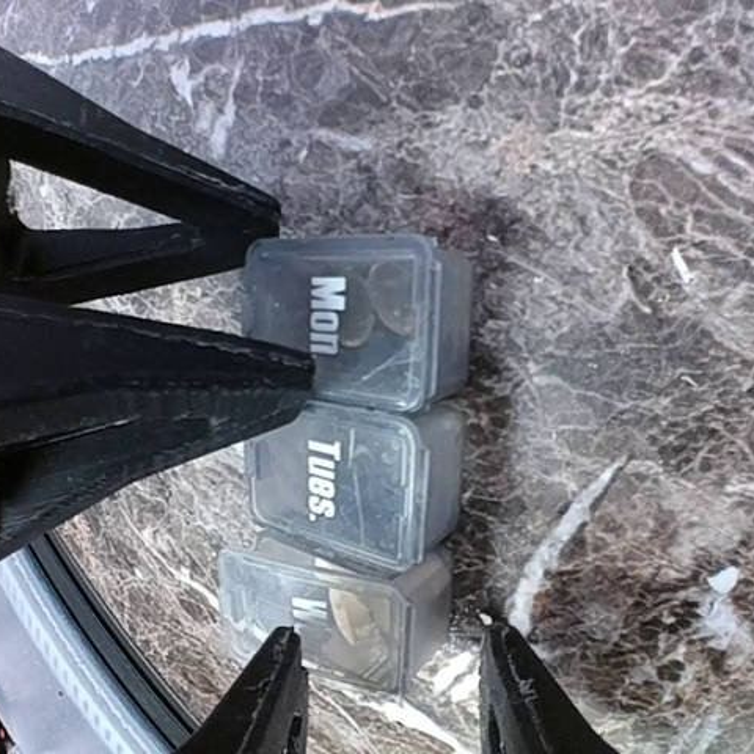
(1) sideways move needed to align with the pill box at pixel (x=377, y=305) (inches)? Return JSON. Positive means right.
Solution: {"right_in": -0.1}
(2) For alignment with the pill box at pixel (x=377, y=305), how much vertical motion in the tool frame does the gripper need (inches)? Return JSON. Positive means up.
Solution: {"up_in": 2.4}
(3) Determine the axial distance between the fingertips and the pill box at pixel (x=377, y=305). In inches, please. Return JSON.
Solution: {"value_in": 0.7}
